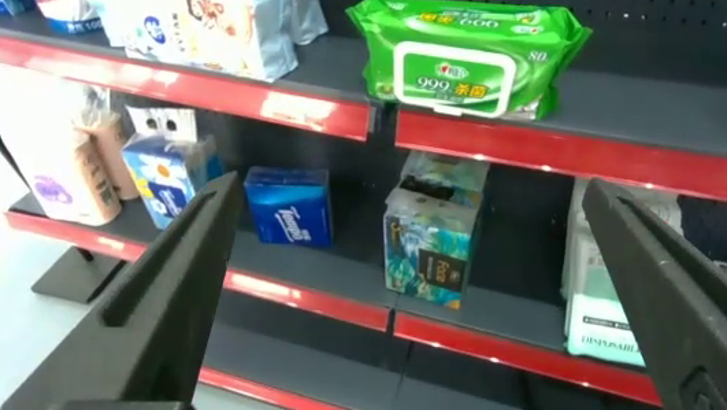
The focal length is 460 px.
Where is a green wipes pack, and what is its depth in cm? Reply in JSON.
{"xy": [470, 59], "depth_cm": 41.7}
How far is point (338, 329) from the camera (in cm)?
113.0
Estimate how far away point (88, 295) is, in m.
1.458
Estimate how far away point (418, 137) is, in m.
0.496
